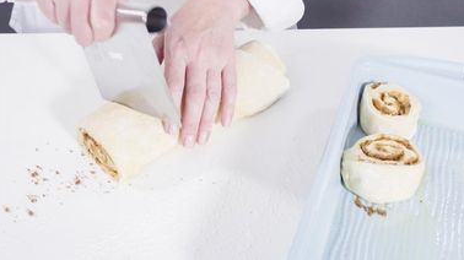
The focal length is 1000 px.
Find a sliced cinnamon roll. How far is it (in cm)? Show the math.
Position in the image: (383, 168)
Edge pixels: (341, 167), (425, 168)
Apparent size = sqrt((425 - 341)**2 + (168 - 167)**2) = 84 px
Real size ~ 8.2 cm
Distance from the camera = focal length * real size / apparent size = 1000 * 8.2 / 84 = 97.6 cm
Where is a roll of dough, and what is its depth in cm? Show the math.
Position in the image: (146, 131)
Edge pixels: (90, 153), (284, 68)
Apparent size = sqrt((284 - 90)**2 + (153 - 68)**2) = 212 px
Real size ~ 21.8 cm
Distance from the camera = focal length * real size / apparent size = 1000 * 21.8 / 212 = 102.8 cm
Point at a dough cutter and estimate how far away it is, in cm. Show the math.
Position in the image: (134, 64)
Edge pixels: (120, 6), (145, 113)
Apparent size = sqrt((145 - 120)**2 + (113 - 6)**2) = 110 px
Real size ~ 10.8 cm
Distance from the camera = focal length * real size / apparent size = 1000 * 10.8 / 110 = 98.2 cm
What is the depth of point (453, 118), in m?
1.065
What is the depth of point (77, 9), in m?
0.968
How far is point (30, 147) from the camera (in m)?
1.043
